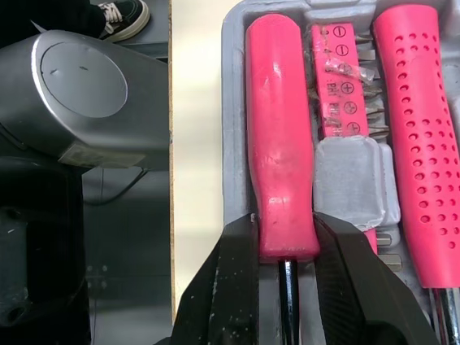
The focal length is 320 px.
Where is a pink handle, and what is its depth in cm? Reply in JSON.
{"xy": [431, 183], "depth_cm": 10.1}
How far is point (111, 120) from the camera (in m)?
0.214
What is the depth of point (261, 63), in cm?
10.2
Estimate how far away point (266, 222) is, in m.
0.090
